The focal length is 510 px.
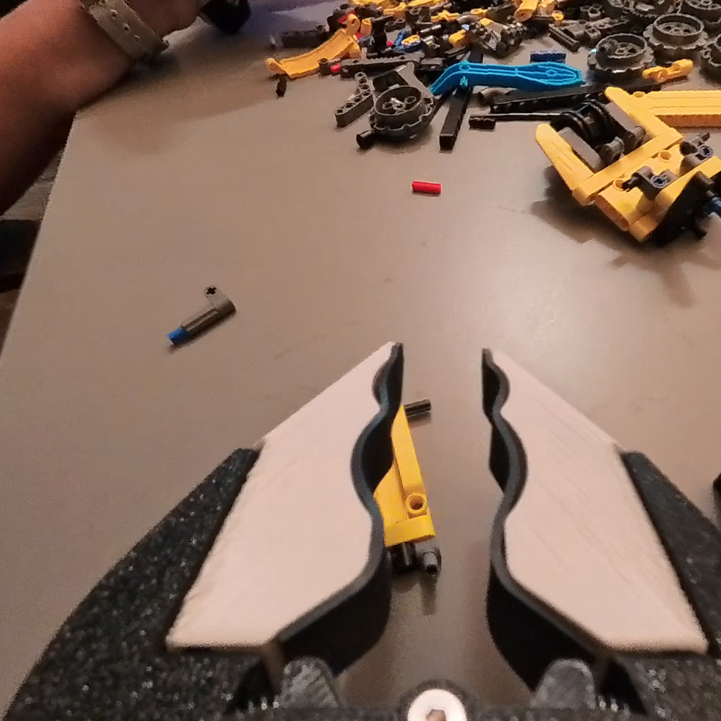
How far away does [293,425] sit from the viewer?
0.343 ft

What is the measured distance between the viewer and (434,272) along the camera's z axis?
0.811ft

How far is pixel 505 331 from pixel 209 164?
0.725ft

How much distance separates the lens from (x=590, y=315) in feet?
0.696

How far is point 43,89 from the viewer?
421 mm

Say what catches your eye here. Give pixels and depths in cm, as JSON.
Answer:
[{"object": "grey table", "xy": [302, 286], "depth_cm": 25.9}, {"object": "grey pin", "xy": [201, 316], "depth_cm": 25.0}, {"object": "red pin", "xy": [426, 187], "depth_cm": 28.1}]

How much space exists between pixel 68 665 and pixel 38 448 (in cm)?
19.3

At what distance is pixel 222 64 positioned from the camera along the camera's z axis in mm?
416

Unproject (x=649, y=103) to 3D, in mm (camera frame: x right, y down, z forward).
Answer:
(168, -149, 279)

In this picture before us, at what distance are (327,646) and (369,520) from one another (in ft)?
0.062

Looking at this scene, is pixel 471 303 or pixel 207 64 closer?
pixel 471 303

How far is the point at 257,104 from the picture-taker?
37.2 centimetres

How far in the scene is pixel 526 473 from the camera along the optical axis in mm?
86

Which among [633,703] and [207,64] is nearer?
[633,703]

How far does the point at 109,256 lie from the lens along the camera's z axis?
30.2 centimetres

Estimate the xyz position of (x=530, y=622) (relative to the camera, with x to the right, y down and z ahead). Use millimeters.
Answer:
(24, 37, 65)

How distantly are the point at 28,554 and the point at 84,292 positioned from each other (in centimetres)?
13.5
